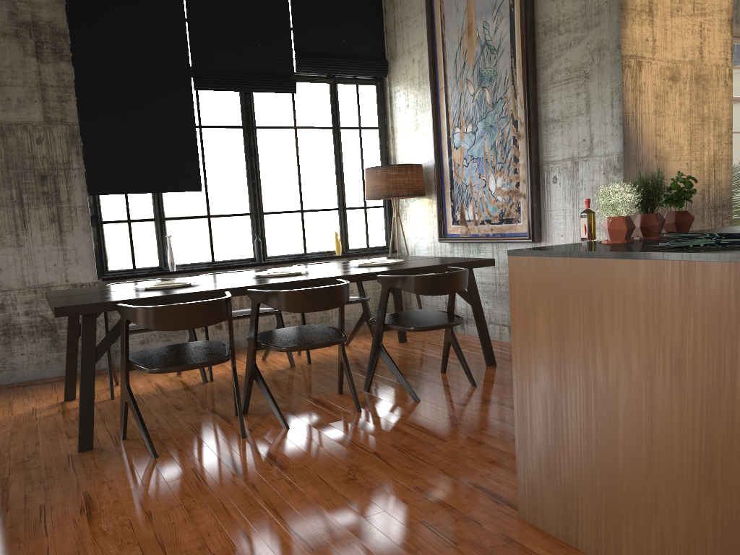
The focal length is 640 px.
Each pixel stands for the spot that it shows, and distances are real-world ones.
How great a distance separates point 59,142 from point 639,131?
18.6 ft

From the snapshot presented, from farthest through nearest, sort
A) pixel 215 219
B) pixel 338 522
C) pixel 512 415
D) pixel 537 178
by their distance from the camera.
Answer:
pixel 215 219
pixel 537 178
pixel 512 415
pixel 338 522

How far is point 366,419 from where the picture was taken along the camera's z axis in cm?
465

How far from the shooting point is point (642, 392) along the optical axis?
7.59 ft

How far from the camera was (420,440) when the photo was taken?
4.14 metres

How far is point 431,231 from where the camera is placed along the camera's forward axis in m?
8.04

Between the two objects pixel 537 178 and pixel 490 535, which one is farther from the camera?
pixel 537 178

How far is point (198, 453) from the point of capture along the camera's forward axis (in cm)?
418

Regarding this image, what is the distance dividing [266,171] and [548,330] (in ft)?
19.0

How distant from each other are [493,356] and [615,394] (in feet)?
11.8

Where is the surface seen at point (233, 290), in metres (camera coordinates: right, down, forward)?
(-1.02, -0.06, 4.78)

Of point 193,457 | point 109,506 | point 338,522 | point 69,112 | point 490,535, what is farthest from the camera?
point 69,112

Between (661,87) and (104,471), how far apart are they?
5.33m

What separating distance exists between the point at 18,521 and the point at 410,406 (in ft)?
8.75

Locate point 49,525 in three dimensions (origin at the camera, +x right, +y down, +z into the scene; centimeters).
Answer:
(-164, 116, 327)

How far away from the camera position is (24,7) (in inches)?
253

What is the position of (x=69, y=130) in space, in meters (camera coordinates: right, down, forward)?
(-3.15, -1.75, 6.70)

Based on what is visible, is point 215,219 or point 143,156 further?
point 215,219

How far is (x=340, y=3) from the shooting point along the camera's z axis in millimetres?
8069

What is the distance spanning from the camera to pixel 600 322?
96.5 inches

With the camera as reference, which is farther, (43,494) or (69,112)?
(69,112)

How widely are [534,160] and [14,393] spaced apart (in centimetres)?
551

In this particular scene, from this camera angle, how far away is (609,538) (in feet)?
8.32
